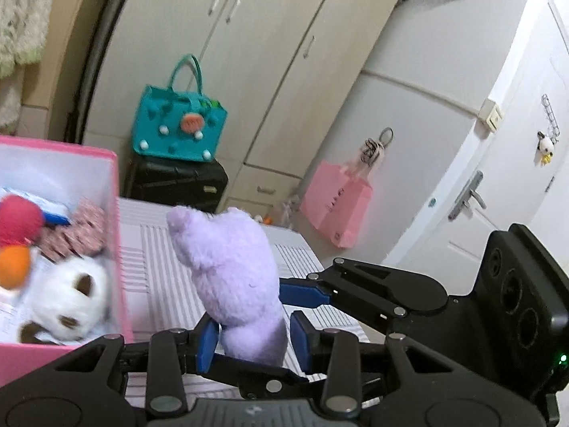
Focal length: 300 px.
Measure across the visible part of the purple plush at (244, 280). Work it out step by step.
Physical span ~ 4.2 cm
Edges: (198, 296), (277, 269)
Span in pixels = sqrt((277 - 198)**2 + (296 - 269)**2) = 83 px
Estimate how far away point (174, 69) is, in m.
0.90
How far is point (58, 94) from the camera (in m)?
0.88
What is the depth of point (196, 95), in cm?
76.7
